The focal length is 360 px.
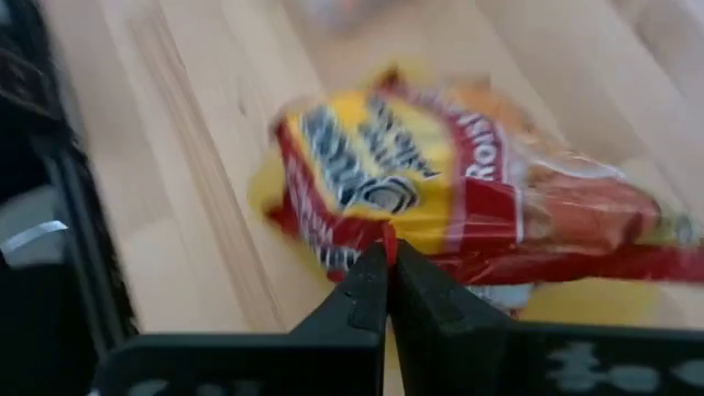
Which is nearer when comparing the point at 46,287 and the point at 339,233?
the point at 339,233

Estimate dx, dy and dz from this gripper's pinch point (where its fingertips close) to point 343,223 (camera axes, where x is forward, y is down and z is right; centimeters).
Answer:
(1.4, -1.0, -1.3)

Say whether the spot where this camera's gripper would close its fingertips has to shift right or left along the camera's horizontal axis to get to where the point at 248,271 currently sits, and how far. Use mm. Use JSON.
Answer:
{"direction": "left", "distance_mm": 84}

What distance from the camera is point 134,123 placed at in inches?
11.01

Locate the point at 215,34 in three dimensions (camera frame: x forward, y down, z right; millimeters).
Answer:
(293, -136, -112)

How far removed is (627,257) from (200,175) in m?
0.256

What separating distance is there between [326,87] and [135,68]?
0.160m

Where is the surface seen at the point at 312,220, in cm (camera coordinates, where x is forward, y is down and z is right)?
(13.3, 0.8, -1.4)

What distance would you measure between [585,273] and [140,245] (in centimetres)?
27.1

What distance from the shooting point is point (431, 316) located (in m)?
0.062

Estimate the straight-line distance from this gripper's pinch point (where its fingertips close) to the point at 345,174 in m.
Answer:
0.037

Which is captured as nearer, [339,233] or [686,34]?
[339,233]

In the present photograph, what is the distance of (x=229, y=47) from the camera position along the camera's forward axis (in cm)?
28.9

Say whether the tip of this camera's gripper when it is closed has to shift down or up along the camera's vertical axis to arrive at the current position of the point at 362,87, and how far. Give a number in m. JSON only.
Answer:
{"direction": "up", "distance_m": 0.104}

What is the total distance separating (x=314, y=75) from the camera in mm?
278

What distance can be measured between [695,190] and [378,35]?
25.2cm

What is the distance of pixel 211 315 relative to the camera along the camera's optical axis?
0.805 feet

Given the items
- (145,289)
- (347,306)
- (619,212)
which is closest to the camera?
(347,306)

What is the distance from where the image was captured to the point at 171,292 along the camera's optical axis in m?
0.249

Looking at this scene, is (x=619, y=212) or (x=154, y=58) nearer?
(x=619, y=212)

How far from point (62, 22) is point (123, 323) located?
0.264 m

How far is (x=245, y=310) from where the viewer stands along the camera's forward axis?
0.248 meters

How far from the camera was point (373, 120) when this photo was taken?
0.143m

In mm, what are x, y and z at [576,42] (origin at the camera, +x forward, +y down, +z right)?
(274, -121, 175)

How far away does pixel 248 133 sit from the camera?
0.271m

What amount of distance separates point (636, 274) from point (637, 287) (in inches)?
5.77

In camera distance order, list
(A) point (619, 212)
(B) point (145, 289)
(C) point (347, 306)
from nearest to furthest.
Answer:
(C) point (347, 306)
(A) point (619, 212)
(B) point (145, 289)
